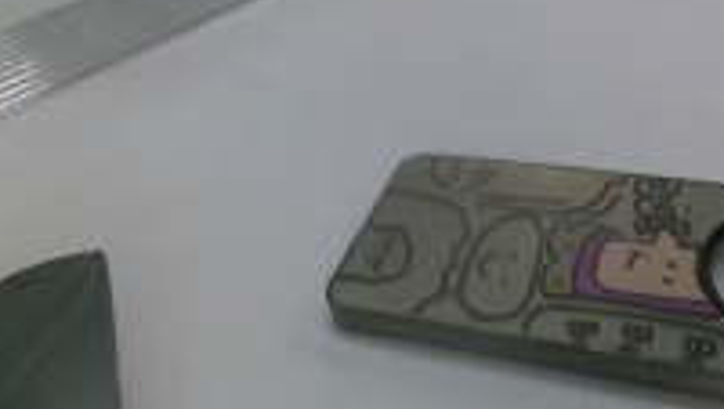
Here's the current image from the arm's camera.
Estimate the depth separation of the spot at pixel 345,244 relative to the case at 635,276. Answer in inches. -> About 1.9 inches.
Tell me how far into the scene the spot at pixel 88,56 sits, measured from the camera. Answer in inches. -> It's roughly 15.3 inches from the lens.
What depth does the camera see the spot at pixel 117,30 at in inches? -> 15.7 inches, roughly.
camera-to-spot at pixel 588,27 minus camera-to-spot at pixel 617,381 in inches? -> 6.4 inches behind.
